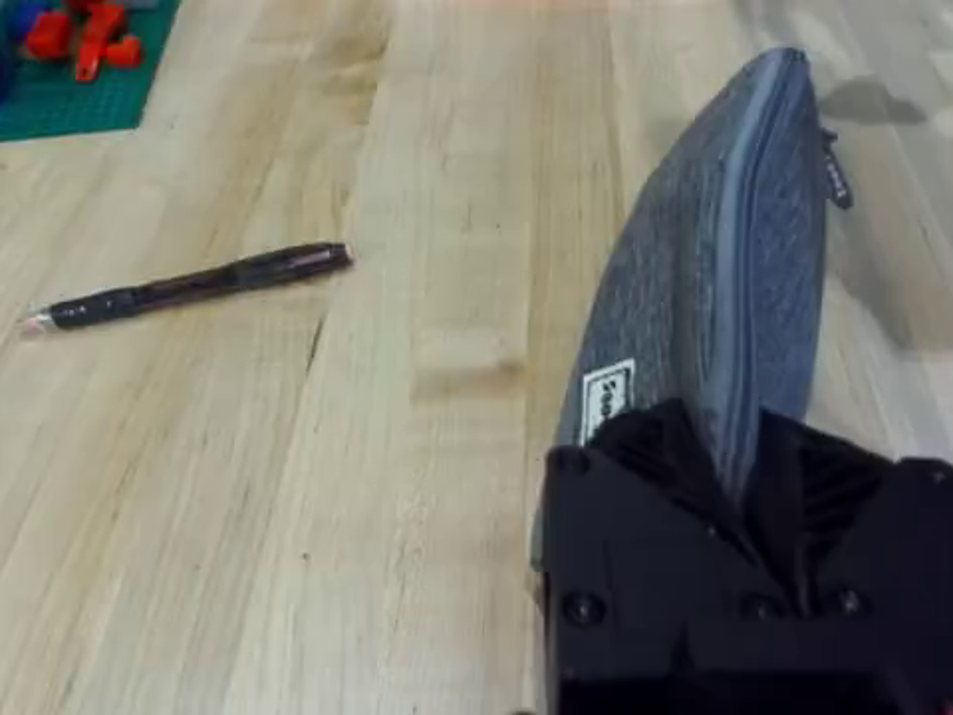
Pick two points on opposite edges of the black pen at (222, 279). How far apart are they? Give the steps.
Actual span: about 14.6 cm
Edge pixels: (23, 324), (351, 251)
Span in the image = sqrt((351 - 23)^2 + (324 - 251)^2) = 336 px
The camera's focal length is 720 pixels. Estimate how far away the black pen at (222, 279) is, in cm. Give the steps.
Distance from the camera = focal length * actual span / span in the image = 720 * 14.6 / 336 = 31.3 cm
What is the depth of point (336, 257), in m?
0.33
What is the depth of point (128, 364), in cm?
30.5
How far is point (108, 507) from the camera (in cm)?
26.6
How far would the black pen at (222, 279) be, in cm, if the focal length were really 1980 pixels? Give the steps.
Distance from the camera = focal length * actual span / span in the image = 1980 * 14.6 / 336 = 86.0 cm
